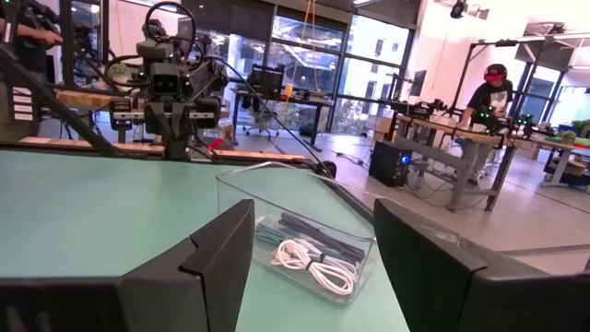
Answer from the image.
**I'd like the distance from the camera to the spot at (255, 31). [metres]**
approx. 4.408 m

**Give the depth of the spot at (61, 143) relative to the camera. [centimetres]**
approx. 68.7 cm

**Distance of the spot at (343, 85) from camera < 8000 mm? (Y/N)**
Y

